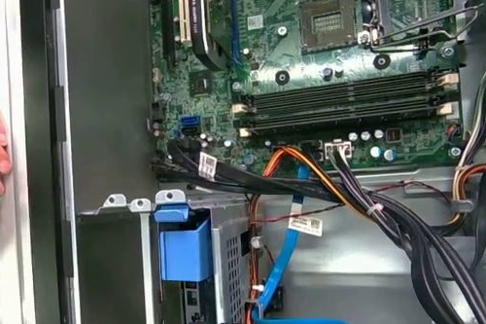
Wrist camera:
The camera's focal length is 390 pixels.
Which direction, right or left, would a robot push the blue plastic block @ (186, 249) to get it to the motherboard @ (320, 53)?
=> Right
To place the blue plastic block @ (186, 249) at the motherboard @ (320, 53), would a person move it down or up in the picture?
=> Up
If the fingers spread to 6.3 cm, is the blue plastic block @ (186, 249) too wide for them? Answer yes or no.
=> No
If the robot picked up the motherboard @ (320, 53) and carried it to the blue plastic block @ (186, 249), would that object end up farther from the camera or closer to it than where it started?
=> Closer
